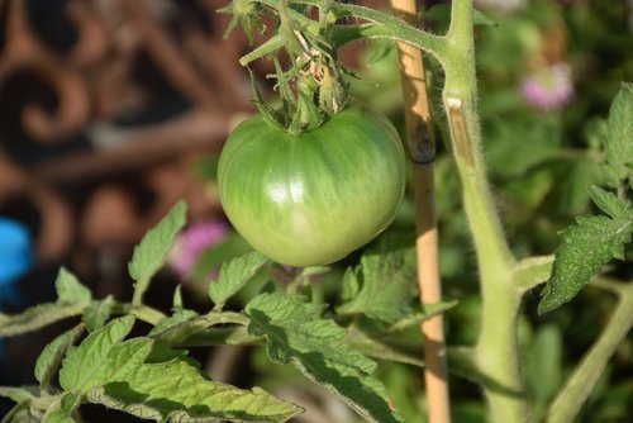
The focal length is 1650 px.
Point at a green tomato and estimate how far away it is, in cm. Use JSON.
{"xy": [313, 185], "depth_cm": 54.2}
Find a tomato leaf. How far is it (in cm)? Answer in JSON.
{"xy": [156, 248], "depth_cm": 61.8}
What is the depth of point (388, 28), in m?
0.535
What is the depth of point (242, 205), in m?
0.552
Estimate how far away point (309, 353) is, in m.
0.541
